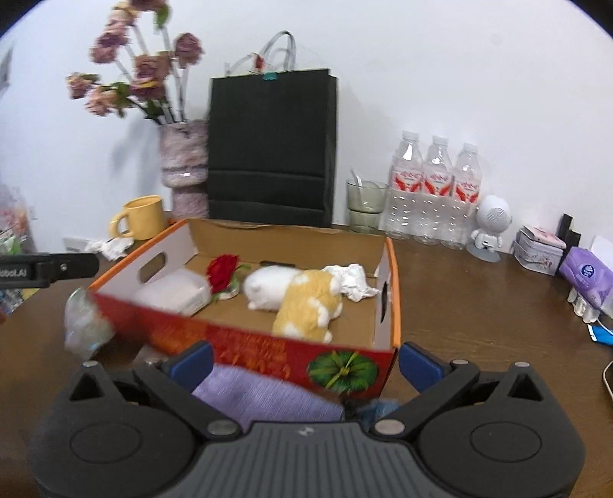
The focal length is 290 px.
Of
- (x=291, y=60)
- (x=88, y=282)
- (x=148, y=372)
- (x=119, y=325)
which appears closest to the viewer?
(x=148, y=372)

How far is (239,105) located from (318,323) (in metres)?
0.44

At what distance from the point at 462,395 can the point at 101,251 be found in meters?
0.63

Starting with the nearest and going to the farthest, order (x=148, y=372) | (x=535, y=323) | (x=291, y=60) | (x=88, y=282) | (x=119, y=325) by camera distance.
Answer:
(x=148, y=372), (x=119, y=325), (x=535, y=323), (x=88, y=282), (x=291, y=60)

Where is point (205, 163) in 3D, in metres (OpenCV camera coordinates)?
(-0.224, -0.248, 0.563)

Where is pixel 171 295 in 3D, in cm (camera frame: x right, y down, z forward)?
(-16.0, 2.2, 30.7)

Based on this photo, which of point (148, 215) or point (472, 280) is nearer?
point (472, 280)

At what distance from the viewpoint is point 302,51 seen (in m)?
0.47

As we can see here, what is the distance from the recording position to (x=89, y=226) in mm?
884

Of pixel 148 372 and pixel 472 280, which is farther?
pixel 472 280

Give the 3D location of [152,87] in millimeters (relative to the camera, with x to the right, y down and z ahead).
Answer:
(-289, -353, 385)

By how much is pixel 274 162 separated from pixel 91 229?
887 millimetres

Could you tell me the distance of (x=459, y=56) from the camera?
0.39 metres

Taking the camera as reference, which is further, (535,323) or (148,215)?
(148,215)

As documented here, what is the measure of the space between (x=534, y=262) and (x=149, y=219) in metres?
0.83

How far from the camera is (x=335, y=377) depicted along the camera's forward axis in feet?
0.76

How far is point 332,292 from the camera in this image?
0.31m

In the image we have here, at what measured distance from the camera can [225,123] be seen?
485 mm

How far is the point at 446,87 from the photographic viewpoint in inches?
17.01

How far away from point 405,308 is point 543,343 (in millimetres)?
224

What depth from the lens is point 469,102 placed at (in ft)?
1.42

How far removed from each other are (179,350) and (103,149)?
2.818 ft

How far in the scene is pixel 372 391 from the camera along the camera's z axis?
0.766 feet
